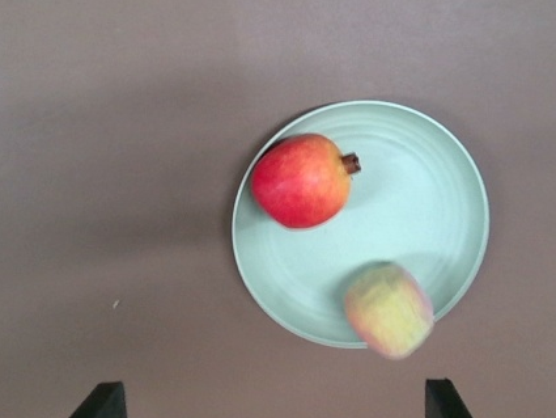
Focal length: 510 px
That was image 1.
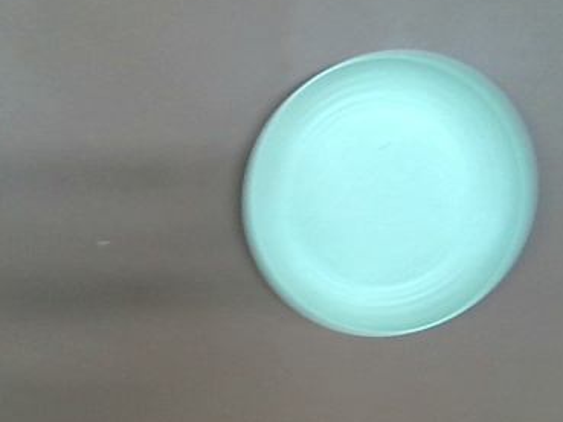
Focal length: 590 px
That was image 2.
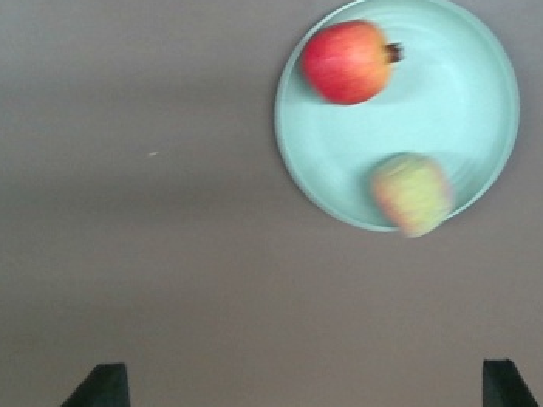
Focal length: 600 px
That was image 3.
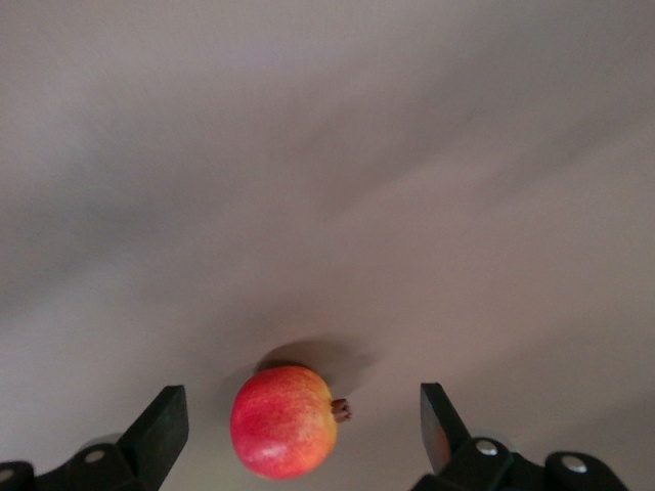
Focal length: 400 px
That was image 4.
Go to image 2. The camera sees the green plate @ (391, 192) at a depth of 49.4 centimeters.
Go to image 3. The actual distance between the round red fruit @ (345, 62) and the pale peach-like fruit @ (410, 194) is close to 13.0 centimeters.
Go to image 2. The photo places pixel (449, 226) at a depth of 49.7 centimeters.
